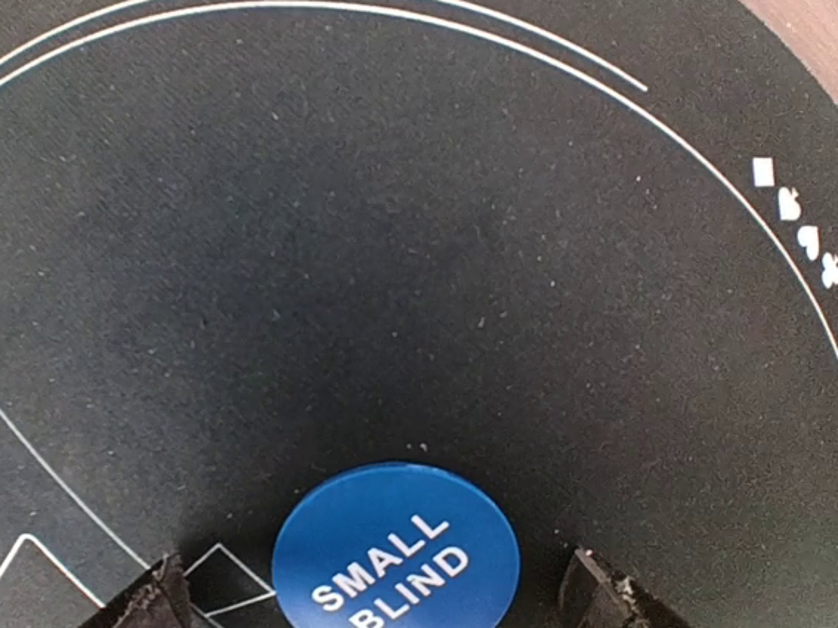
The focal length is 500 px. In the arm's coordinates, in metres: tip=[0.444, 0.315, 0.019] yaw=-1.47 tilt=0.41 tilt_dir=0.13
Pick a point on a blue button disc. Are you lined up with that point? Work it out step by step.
Blue button disc: pixel (399, 562)
Going straight down, the gripper lands at: (380, 591)
Error right in the image ≈ 0.004 m
Error up in the image ≈ 0.009 m
Image right, in the arm's axes = (cos(yaw), sin(yaw)) = (cos(-1.47), sin(-1.47)) = (0.101, -0.995)
Image up, in the arm's axes = (-sin(yaw), cos(yaw)) = (0.995, 0.101)
Move = error right × image right + error up × image up = 0.004 × (0.101, -0.995) + 0.009 × (0.995, 0.101) = (0.009, -0.003) m
Target = tip + move = (0.444, 0.315) + (0.009, -0.003) = (0.453, 0.312) m
Length of the move = √(0.009² + (-0.003)²) = 0.009 m
Lined up (within 0.02 m)? 0.009 < 0.02, so yes
